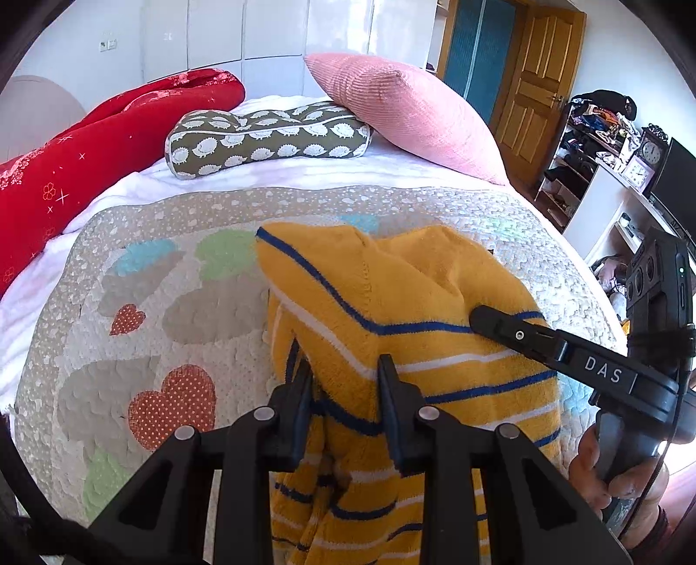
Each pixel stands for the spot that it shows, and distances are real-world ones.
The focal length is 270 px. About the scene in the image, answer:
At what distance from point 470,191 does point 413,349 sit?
1.463ft

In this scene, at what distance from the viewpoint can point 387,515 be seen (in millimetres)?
90

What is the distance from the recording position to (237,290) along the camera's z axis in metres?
0.255

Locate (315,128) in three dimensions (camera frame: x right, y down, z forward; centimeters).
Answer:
(-5.9, -31.0, 43.4)

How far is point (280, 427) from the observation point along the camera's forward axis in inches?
2.98

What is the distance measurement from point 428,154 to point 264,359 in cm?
46.2

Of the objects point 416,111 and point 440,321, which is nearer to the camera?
point 440,321

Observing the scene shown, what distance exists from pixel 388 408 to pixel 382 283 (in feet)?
0.223

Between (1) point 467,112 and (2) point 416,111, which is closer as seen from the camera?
(2) point 416,111

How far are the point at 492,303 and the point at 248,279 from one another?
0.227m

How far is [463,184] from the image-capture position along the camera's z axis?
47.0 cm

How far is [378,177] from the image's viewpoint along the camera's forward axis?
44.7 cm

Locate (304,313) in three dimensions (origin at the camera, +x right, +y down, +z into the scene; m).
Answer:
(-0.019, 0.010, 0.121)

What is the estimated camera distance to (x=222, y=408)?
0.181 m

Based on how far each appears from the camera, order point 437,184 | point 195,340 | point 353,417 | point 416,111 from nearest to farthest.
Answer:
1. point 353,417
2. point 195,340
3. point 416,111
4. point 437,184

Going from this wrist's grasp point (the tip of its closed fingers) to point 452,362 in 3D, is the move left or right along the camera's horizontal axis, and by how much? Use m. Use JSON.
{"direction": "right", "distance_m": 0.054}

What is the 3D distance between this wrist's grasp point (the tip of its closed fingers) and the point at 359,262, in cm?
5.3

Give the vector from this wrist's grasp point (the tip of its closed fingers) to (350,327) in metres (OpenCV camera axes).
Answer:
(0.002, -0.019, -0.013)

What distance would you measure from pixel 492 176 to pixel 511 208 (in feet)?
0.377

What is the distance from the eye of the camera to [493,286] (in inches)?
6.13

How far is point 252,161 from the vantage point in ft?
1.425

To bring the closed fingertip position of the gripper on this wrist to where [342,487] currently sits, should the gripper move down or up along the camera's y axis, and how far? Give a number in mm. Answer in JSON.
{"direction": "down", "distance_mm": 51}

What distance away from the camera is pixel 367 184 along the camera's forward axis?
0.411 metres

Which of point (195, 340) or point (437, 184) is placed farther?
point (437, 184)

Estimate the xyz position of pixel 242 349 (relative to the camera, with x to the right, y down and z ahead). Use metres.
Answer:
(-0.090, 0.049, 0.216)

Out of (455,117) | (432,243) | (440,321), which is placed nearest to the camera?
(440,321)

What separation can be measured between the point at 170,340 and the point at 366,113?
44.8 cm
